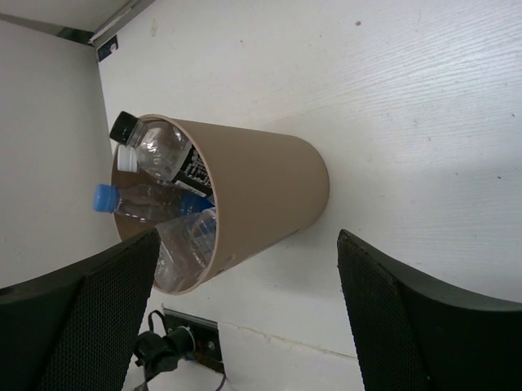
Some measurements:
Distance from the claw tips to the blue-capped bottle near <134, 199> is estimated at 27.5 centimetres.
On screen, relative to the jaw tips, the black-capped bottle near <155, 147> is higher.
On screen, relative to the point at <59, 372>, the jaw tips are higher.
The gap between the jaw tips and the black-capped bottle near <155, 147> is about 19.5 centimetres.
